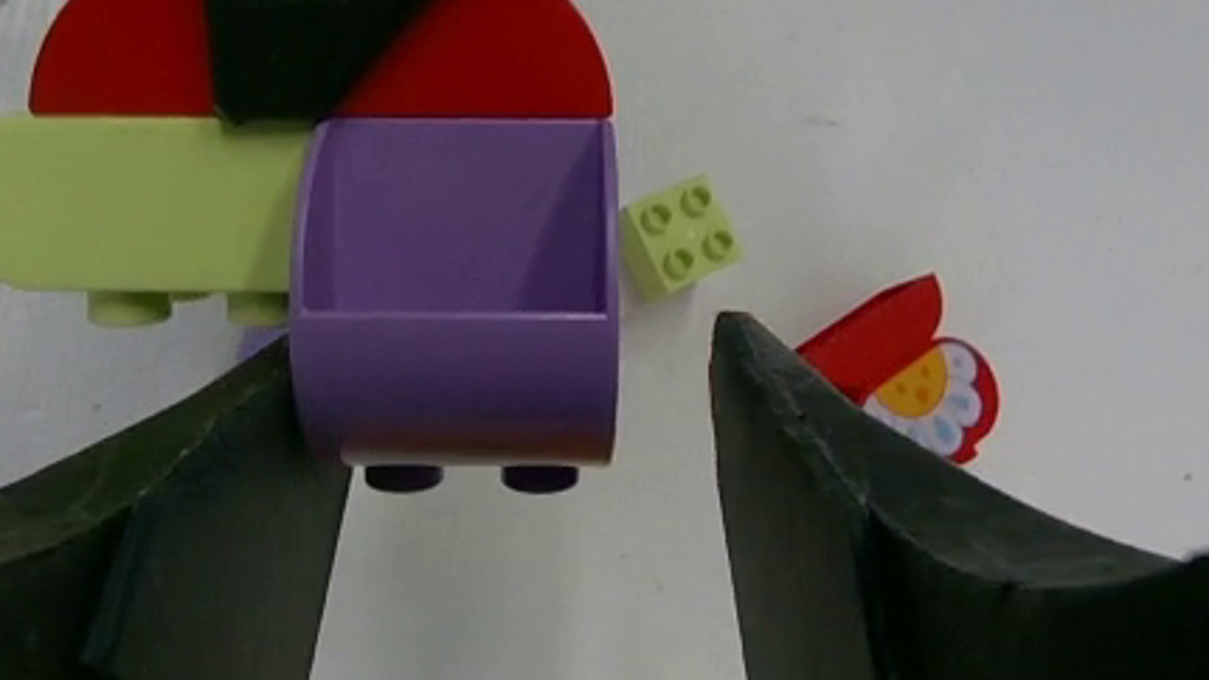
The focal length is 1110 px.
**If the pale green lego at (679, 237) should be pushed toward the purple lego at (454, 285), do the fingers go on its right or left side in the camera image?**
Right

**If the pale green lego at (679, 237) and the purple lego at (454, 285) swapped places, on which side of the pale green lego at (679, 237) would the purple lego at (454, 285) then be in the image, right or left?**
Right

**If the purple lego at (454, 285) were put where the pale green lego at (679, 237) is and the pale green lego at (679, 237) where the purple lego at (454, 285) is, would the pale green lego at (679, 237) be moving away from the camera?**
No

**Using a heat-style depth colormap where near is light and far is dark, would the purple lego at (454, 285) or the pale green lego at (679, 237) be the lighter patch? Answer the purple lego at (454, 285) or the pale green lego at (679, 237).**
The purple lego

